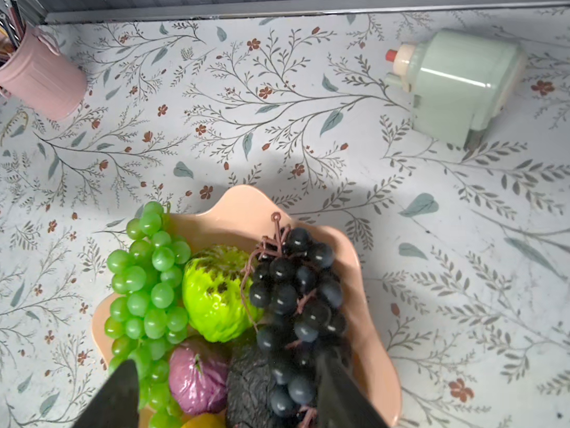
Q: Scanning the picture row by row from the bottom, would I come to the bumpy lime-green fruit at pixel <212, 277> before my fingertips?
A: nope
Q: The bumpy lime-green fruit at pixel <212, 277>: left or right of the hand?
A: left
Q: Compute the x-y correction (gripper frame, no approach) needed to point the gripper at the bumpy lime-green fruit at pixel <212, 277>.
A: left: 18 millimeters and down: 103 millimeters
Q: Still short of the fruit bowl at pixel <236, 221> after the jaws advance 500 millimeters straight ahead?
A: nope
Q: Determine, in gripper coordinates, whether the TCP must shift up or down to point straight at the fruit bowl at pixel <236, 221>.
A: down
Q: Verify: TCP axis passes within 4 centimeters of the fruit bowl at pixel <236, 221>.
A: nope
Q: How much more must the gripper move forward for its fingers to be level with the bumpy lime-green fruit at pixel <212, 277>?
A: approximately 159 millimeters
